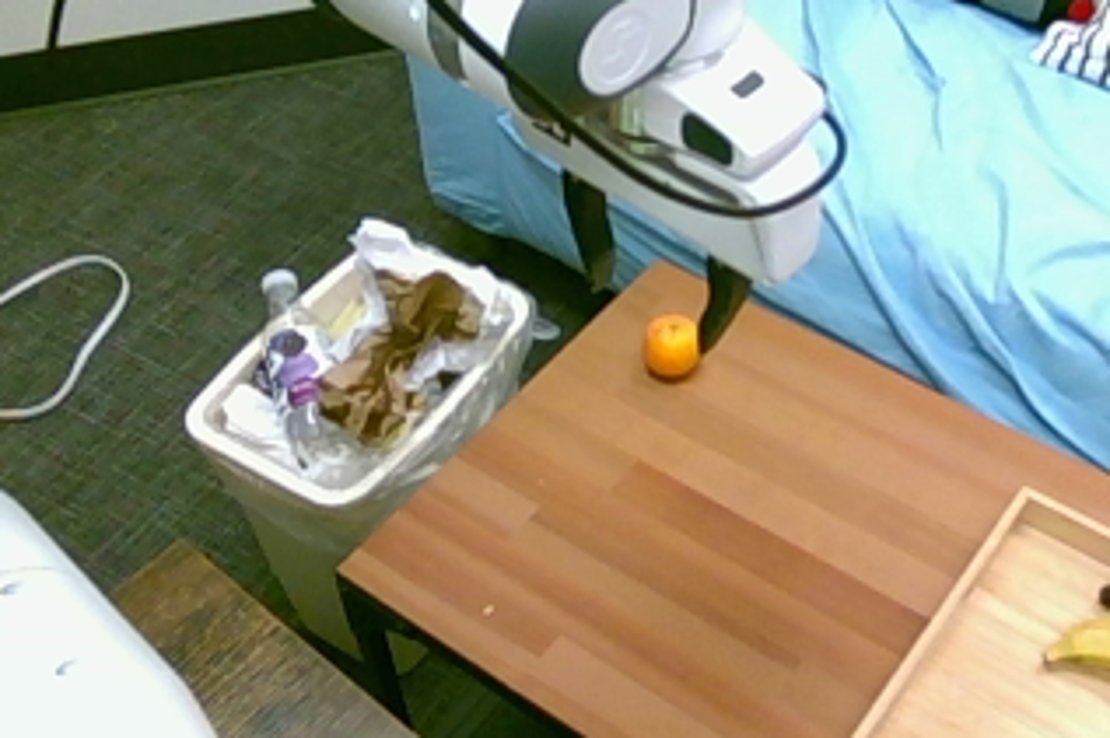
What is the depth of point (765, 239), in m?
0.751
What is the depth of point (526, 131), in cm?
83.7
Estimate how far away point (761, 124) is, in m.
0.705
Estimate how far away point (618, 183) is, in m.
0.809
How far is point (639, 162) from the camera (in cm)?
78.4
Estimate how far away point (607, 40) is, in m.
0.596
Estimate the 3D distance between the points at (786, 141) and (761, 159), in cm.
1.8
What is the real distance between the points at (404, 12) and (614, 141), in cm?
18.5
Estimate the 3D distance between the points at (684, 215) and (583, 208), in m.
0.096
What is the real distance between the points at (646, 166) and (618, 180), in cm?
2.9
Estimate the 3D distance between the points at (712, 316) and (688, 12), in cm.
24.8
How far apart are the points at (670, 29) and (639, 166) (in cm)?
16.7
